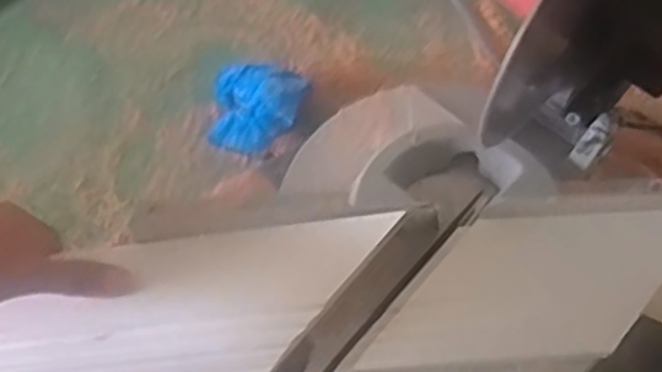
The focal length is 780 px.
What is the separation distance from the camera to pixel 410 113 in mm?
608

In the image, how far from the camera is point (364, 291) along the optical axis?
21.28 inches

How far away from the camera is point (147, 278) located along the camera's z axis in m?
0.520

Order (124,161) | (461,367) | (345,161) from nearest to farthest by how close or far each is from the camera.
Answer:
(461,367) → (345,161) → (124,161)

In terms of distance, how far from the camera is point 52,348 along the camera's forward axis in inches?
20.36

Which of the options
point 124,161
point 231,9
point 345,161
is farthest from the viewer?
point 231,9

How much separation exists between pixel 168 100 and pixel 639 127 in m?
0.425

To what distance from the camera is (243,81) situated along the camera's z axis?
2.197 ft

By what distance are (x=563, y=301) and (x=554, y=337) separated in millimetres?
25

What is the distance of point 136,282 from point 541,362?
0.893 feet

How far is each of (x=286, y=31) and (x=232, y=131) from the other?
0.141m

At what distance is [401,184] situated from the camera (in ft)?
1.871

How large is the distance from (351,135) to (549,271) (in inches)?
7.03

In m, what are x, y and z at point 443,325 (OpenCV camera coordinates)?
(0.075, 0.093, 0.519)

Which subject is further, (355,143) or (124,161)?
(124,161)

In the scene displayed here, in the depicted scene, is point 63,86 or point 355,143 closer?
point 355,143

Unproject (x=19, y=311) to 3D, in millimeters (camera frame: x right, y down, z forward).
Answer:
(-203, 81, 523)

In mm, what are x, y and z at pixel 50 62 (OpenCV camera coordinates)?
(-254, -113, 723)

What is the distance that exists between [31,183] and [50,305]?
0.618 ft

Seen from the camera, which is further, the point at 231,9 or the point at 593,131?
the point at 231,9

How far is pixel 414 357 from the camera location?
51.3 cm

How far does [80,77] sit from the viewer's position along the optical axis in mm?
711

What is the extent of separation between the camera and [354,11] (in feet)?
2.480
